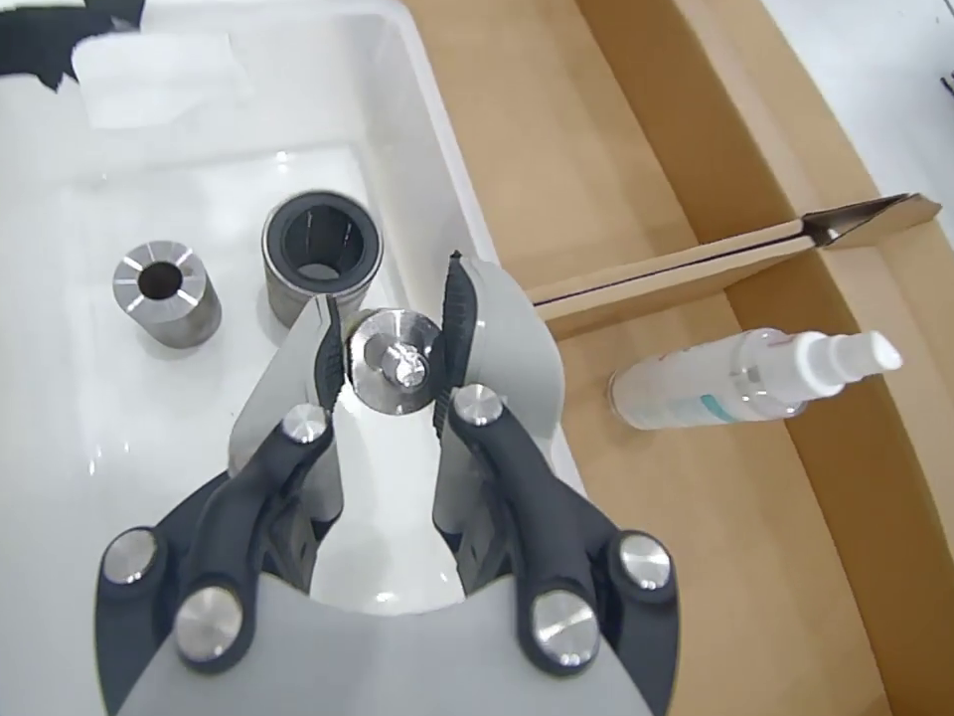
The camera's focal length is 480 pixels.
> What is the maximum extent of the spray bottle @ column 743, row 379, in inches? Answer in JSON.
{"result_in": 5.5}
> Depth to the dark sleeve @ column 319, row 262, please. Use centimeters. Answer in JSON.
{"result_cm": 24.1}
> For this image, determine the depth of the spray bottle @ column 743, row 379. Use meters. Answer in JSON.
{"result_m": 0.196}
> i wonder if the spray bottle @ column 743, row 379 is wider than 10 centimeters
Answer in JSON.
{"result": false}
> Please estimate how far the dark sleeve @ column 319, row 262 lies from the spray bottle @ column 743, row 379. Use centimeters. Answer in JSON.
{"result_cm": 20.2}
